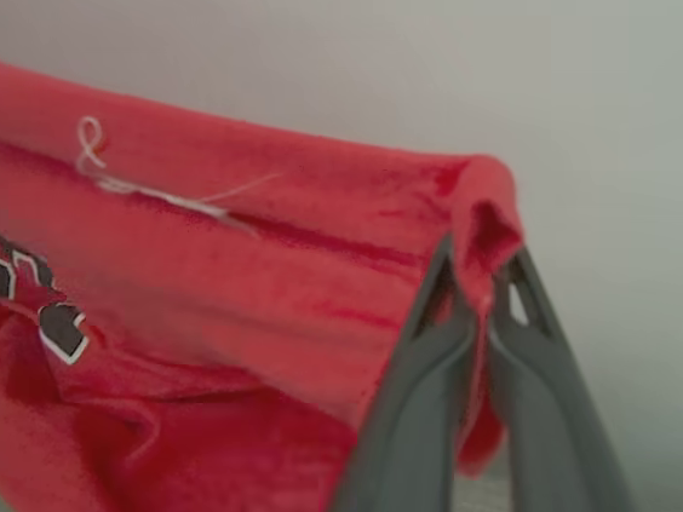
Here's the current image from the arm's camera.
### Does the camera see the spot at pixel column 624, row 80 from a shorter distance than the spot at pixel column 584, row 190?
Yes

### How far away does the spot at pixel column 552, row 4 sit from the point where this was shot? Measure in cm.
19.3 cm, roughly.

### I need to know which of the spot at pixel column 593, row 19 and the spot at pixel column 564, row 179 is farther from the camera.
That's the spot at pixel column 564, row 179.

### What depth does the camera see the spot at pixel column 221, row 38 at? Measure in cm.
Depth: 25.6 cm.

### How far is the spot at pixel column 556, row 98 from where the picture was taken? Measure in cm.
21.6 cm, roughly.

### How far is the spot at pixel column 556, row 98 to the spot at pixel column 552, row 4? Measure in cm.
Just about 3.7 cm.

